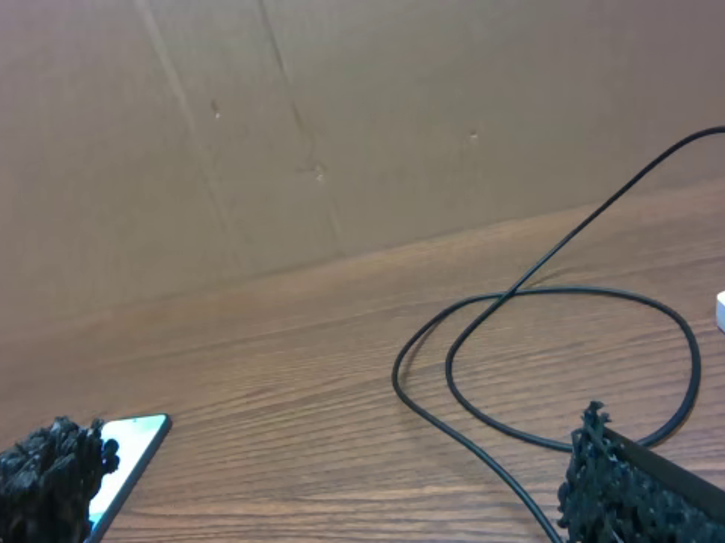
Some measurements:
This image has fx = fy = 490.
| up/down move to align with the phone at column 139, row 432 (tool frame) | down by 9.5 inches |
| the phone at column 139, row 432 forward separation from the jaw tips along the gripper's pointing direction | 10.3 inches |
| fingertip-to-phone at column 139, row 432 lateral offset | left by 7.1 inches |
